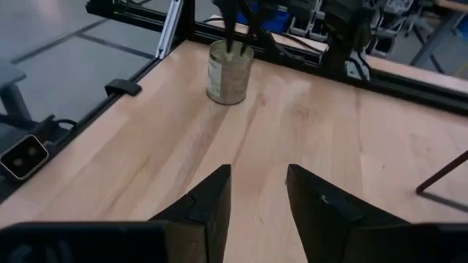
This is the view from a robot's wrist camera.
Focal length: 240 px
| the can at 228,73 depth along approach from the gripper tips | 308mm |
| lateral and vertical end effector move to the can at 228,73 | 21mm left; 10mm up |
